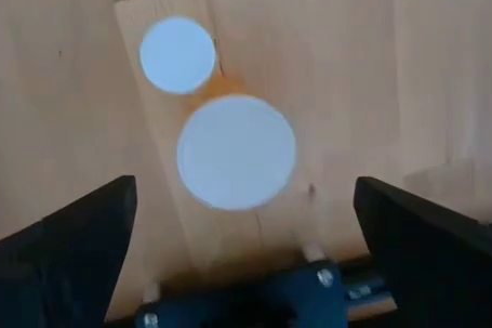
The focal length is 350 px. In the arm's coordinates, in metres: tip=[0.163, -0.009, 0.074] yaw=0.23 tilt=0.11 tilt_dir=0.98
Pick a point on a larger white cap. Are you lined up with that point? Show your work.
Larger white cap: at (237, 151)
Where the gripper would land: (232, 163)
Offset right in the image ≈ 0.001 m
Offset up in the image ≈ 0.005 m
Image right, in the arm's axes = (cos(yaw), sin(yaw)) = (cos(0.23), sin(0.23)) = (0.974, 0.228)
Image up, in the arm's axes = (-sin(yaw), cos(yaw)) = (-0.228, 0.974)
Move = offset right * image right + offset up * image up = 0.001 * (0.974, 0.228) + 0.005 * (-0.228, 0.974) = (0.000, 0.005) m
Target = tip + move = (0.163, -0.009) + (0.000, 0.005) = (0.163, -0.004) m
Length of the move = sqrt(0.000^2 + 0.005^2) = 0.005 m
Lined up (within 0.02 m)? 0.005 < 0.02, so yes
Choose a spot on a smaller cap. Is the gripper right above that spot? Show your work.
Smaller cap: at (177, 54)
Where the gripper would land: (232, 163)
Offset right in the image ≈ -0.020 m
Offset up in the image ≈ 0.039 m
Image right, in the arm's axes = (cos(yaw), sin(yaw)) = (cos(0.23), sin(0.23)) = (0.974, 0.228)
Image up, in the arm's axes = (-sin(yaw), cos(yaw)) = (-0.228, 0.974)
Move = offset right * image right + offset up * image up = -0.020 * (0.974, 0.228) + 0.039 * (-0.228, 0.974) = (-0.028, 0.033) m
Target = tip + move = (0.163, -0.009) + (-0.028, 0.033) = (0.135, 0.024) m
Length of the move = sqrt((-0.028)^2 + 0.033^2) = 0.043 m
Lined up (within 0.02 m)? 0.043 >= 0.02, so no
